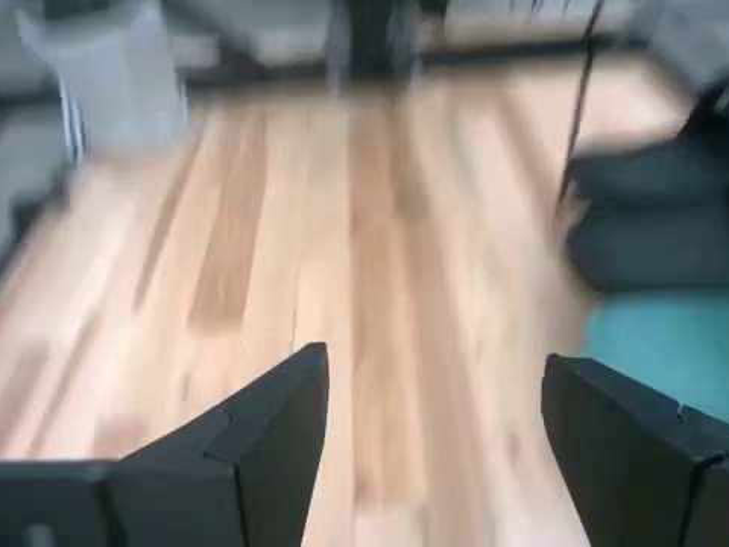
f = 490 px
| depth to point column 211, row 357 (centimeters) | 40 |
| depth to point column 409, row 104 (centimeters) | 68 |
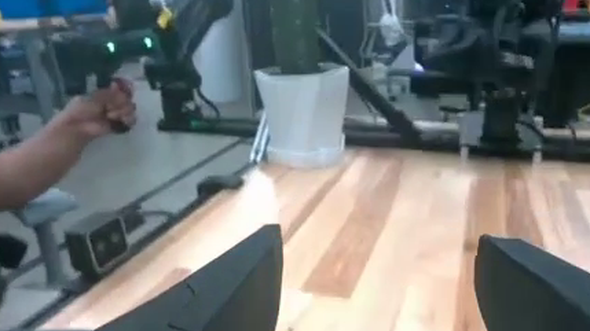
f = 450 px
| depth to point column 567, row 253 (centimeters) | 42 |
| depth to point column 510, row 35 (centimeters) | 47 |
